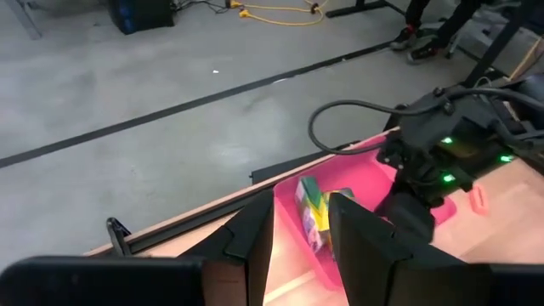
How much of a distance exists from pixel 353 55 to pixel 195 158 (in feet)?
5.278

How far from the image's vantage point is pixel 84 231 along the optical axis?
1285 mm

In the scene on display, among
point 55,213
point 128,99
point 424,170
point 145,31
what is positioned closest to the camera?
point 424,170

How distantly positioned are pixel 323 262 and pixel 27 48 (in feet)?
9.456

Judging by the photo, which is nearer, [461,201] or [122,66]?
[461,201]

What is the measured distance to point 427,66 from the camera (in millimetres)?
2296

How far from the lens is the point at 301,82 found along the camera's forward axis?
2075mm

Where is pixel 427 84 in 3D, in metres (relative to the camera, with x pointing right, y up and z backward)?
(1.196, 0.557, -2.129)

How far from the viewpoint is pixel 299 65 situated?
222.4 centimetres

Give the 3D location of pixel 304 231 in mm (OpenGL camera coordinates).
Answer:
(52, -131, -475)

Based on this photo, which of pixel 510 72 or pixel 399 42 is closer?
pixel 510 72

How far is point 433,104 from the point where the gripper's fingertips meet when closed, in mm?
277

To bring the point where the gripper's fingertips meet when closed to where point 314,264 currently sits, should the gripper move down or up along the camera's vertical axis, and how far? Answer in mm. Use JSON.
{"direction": "down", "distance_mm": 144}

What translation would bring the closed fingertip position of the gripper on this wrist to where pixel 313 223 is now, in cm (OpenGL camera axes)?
(5.0, -8.6, -32.0)

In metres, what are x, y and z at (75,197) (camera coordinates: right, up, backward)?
(-1.021, -0.213, -1.395)

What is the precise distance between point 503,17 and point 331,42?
1.261 meters

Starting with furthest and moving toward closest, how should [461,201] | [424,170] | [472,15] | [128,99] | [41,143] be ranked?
[472,15] > [128,99] > [41,143] > [461,201] > [424,170]

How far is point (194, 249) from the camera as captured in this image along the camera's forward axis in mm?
62

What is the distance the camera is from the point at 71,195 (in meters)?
1.401

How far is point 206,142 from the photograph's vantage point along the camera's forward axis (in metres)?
1.660

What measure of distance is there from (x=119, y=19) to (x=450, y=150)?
9.276 ft

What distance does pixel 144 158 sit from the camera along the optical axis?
1.565m

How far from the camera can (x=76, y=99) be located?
1.844 meters

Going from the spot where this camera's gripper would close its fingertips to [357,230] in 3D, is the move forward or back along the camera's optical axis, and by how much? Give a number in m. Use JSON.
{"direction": "back", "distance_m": 0.034}

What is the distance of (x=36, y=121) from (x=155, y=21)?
4.367ft

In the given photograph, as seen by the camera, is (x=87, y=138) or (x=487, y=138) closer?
(x=487, y=138)

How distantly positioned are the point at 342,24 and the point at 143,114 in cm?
206.2
